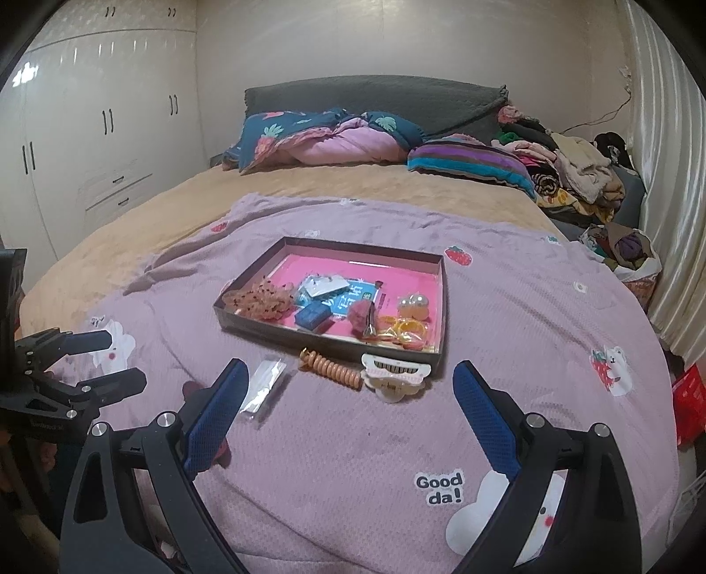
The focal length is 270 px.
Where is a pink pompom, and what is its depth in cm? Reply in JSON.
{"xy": [358, 309], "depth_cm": 33.0}
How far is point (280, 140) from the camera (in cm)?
117.4
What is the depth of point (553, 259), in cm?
49.5
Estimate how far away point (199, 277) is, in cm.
46.5
